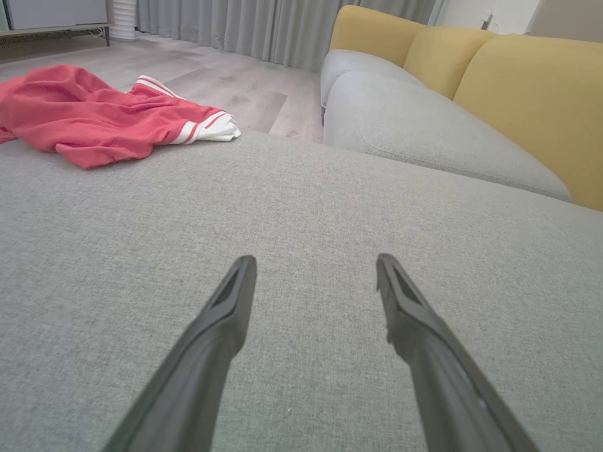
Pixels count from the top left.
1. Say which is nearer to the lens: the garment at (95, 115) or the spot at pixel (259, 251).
the spot at pixel (259, 251)
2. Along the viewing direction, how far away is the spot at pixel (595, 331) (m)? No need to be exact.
0.22 m
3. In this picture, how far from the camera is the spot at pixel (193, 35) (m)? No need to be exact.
3.41 m
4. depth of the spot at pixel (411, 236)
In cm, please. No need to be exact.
28 cm
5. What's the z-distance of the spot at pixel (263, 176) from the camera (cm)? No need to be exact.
32 cm
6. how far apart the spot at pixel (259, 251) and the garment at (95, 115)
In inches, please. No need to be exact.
9 in
